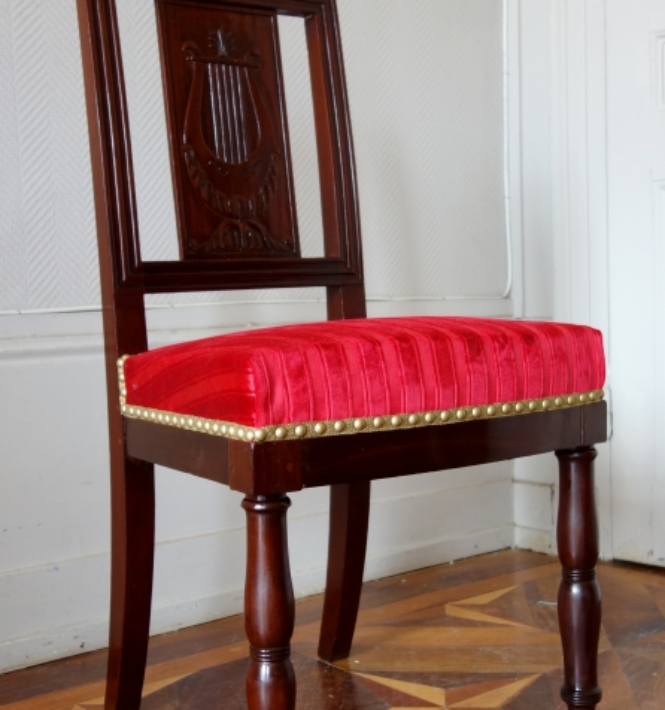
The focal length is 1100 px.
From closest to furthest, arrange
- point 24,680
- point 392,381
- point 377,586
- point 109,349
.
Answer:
point 392,381
point 109,349
point 24,680
point 377,586

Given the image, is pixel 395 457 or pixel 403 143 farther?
pixel 403 143

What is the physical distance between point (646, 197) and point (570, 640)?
1084 mm

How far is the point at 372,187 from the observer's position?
2096 mm

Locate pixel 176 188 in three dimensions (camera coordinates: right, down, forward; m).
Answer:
(-0.19, -0.21, 1.37)

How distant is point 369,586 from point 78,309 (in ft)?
2.45

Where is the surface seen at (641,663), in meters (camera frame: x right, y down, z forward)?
(0.45, 0.45, 1.57)

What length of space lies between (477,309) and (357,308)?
30.6 inches

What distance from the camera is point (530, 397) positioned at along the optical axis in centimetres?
120

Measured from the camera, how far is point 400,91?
7.01ft

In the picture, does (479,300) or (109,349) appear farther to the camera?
(479,300)

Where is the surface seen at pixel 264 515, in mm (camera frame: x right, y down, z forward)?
(-63, 150, 1023)

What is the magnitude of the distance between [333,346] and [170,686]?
71 cm

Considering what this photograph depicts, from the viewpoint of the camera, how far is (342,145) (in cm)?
151

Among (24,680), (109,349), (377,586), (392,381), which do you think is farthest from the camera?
(377,586)

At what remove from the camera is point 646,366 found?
2107mm

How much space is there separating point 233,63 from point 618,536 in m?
1.23

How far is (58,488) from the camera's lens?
169 centimetres

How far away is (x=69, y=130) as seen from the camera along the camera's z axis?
170 centimetres

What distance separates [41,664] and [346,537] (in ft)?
1.68

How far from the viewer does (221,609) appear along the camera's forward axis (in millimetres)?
1853

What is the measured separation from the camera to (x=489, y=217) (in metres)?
2.31

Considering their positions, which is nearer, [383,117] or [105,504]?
[105,504]
